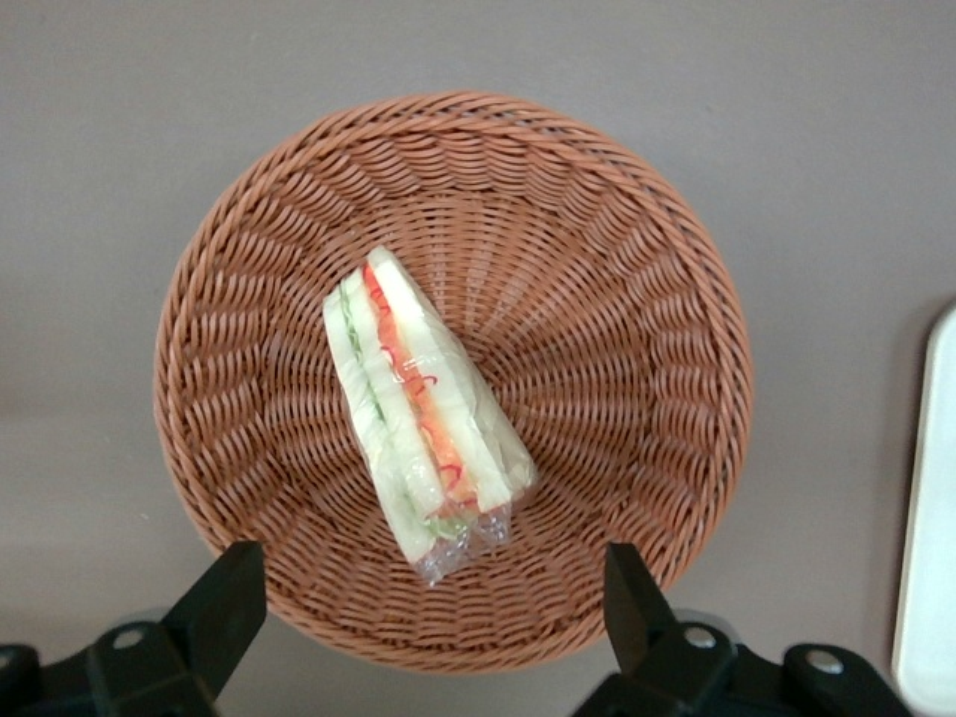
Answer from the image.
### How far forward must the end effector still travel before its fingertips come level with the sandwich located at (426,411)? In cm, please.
7.6

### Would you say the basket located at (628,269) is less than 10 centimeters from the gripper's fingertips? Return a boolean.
false

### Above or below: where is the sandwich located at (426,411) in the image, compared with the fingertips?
above

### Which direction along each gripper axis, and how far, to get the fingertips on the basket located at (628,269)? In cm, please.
right by 8.9, then up by 7.8, then forward by 15.3

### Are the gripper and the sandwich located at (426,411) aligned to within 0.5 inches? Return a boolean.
false

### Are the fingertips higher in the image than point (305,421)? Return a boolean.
false

